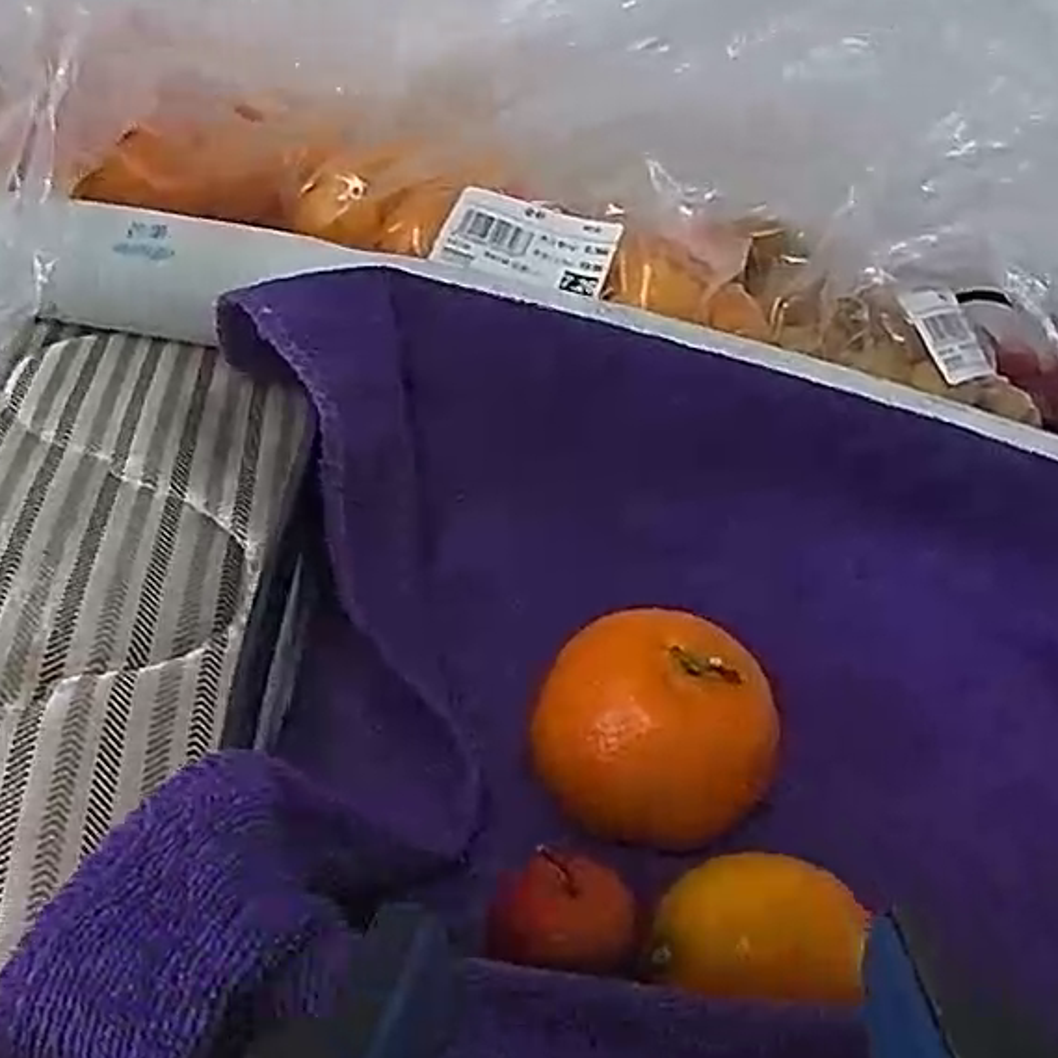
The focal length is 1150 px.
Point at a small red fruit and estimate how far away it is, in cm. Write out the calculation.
Pixel: (560, 910)
Edges: (495, 900), (640, 921)
Size in pixels = sqrt((640 - 495)^2 + (921 - 900)^2) = 147 px
Physical size ≈ 2.2 cm
Distance from the camera = focal length * physical size / size in pixels = 1150 * 2.2 / 147 = 17.2 cm
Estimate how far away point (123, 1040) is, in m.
0.116
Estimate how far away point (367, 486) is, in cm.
22.5
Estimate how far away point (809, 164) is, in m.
0.403
